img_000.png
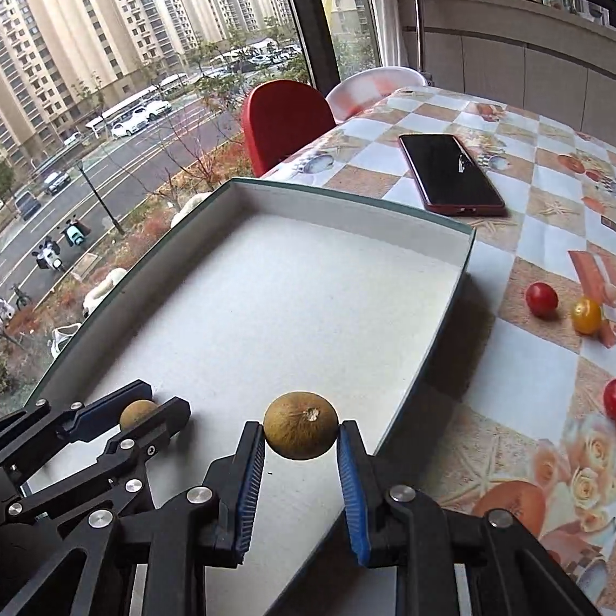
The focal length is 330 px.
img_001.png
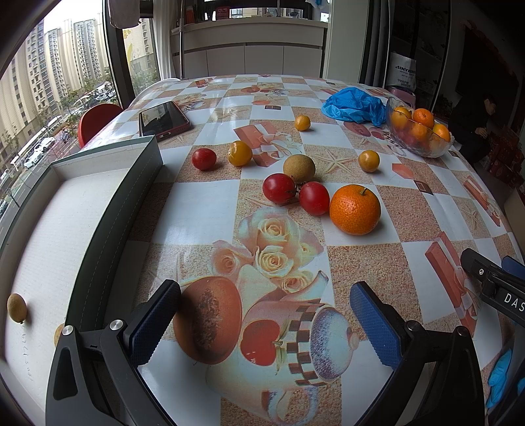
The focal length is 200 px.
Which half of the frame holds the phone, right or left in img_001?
Left.

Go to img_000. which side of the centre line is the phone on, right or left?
Right.

